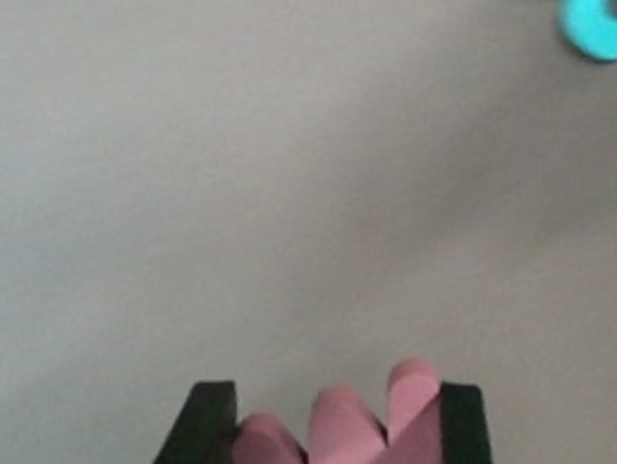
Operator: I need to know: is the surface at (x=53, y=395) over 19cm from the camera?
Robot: Yes
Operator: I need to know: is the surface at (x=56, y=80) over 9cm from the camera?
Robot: Yes
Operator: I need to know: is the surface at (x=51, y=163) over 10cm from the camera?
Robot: Yes
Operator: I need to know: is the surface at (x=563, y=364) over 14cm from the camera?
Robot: Yes
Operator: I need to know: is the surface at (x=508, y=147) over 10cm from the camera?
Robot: Yes
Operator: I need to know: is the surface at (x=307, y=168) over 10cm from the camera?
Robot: Yes
